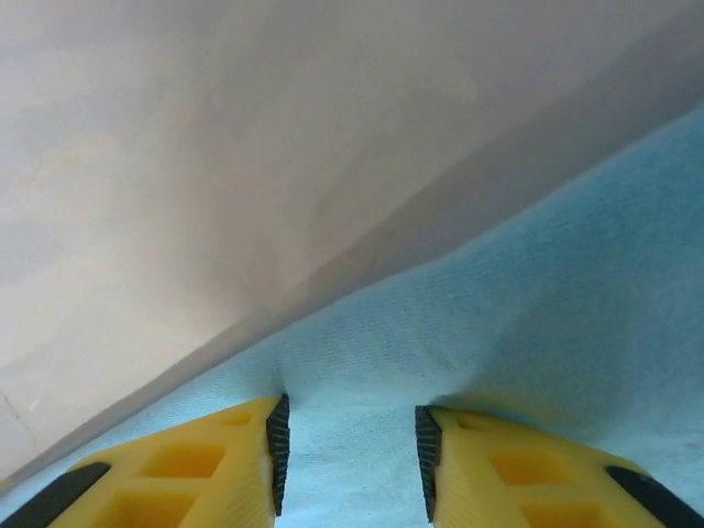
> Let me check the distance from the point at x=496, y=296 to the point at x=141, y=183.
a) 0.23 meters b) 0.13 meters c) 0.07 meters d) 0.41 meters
c) 0.07 meters
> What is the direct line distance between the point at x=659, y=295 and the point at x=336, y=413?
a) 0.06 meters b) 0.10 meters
a) 0.06 meters
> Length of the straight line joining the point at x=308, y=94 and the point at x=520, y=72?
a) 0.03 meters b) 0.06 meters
a) 0.03 meters
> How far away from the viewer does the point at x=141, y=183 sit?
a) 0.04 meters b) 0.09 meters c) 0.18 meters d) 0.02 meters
b) 0.09 meters
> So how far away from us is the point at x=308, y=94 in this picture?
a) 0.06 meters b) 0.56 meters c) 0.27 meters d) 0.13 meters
a) 0.06 meters
